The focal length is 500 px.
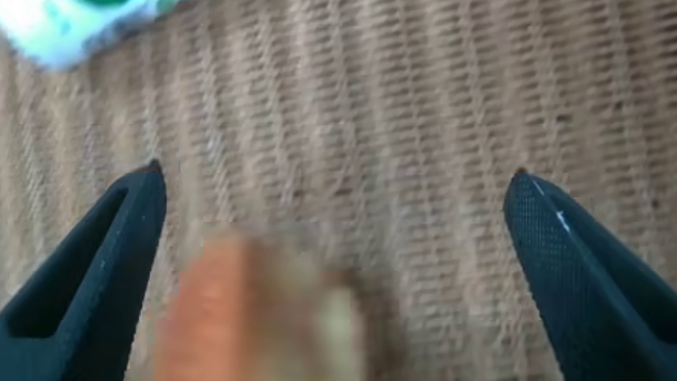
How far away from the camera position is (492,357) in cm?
20.5

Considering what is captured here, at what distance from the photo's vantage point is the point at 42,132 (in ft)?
0.732

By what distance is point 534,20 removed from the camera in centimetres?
22.2

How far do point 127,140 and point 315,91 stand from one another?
0.290 feet

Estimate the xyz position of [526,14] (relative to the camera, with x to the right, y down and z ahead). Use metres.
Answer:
(0.080, -0.075, 0.223)

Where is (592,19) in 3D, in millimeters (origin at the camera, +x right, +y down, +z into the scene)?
(107, -72, 221)

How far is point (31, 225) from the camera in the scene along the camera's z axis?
21.7 centimetres

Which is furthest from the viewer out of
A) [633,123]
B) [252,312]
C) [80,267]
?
[633,123]

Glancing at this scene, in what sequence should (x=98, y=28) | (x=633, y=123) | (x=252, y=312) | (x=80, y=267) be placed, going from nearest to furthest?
1. (x=80, y=267)
2. (x=252, y=312)
3. (x=98, y=28)
4. (x=633, y=123)

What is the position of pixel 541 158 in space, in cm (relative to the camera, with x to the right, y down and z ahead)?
(8.5, -1.3, 21.6)

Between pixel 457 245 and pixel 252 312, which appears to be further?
pixel 457 245

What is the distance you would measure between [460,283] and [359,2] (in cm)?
13.1

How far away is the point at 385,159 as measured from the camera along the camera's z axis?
8.58 inches

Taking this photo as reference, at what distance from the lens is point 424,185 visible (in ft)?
0.711

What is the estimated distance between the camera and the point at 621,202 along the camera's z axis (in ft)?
0.694

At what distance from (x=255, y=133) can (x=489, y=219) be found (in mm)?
107

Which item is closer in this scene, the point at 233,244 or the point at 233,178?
the point at 233,244

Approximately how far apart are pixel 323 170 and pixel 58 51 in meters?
0.118

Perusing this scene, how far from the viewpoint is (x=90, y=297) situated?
90mm

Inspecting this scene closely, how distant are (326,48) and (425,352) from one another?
5.43 inches

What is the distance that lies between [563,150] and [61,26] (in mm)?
207

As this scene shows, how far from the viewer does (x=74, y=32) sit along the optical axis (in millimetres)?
187

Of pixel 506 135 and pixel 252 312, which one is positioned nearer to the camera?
pixel 252 312
